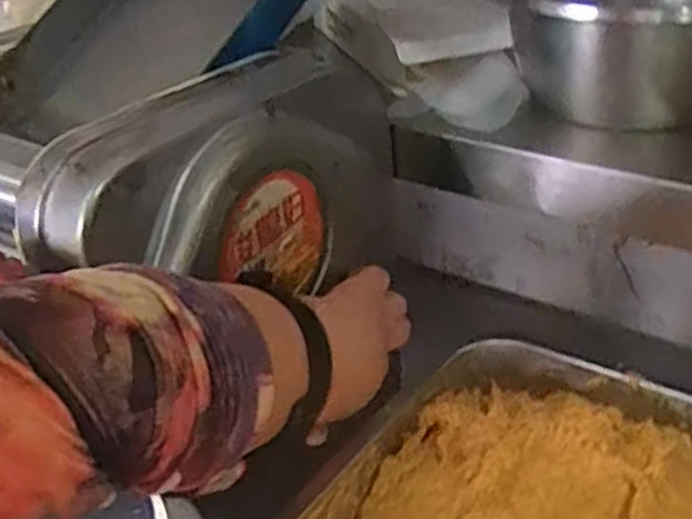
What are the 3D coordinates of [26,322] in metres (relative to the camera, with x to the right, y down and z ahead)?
(-0.107, 0.021, 0.278)

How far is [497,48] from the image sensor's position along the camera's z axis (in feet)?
2.125

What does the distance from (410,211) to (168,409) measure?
67.2cm

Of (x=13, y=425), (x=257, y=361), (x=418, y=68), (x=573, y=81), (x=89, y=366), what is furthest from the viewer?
(x=418, y=68)

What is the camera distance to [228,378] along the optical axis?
329 millimetres

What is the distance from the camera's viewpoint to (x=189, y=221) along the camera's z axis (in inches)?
16.79

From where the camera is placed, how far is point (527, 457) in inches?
20.62

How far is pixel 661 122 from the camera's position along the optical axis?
1.833 feet

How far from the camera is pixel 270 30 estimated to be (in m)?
0.559

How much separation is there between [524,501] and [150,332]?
0.964 ft

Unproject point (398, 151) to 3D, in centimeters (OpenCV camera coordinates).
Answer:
(3.8, -7.7, 59.1)

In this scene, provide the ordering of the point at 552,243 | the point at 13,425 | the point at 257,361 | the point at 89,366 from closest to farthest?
the point at 13,425
the point at 89,366
the point at 257,361
the point at 552,243

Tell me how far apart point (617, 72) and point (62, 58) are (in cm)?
43.5

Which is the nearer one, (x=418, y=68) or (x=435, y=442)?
(x=435, y=442)

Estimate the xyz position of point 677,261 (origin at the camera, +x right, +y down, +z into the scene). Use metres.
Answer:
(0.319, 0.002, 0.797)

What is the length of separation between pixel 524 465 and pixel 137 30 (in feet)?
1.539

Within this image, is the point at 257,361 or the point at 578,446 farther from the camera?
the point at 578,446

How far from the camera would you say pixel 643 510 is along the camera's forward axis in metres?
0.479

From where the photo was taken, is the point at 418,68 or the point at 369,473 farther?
the point at 418,68

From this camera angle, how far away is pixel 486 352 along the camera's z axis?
601mm

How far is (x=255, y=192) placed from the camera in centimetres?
45.1

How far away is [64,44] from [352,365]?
0.370m

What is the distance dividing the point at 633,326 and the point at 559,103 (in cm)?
38.5
